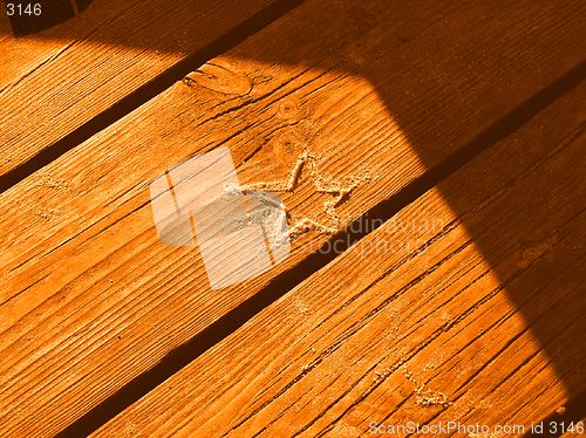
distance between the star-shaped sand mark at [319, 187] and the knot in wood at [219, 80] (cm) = 8.8
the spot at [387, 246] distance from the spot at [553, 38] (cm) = 16.6
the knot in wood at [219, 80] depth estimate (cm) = 28.7
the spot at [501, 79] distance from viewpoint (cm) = 29.0
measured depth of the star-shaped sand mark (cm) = 28.3
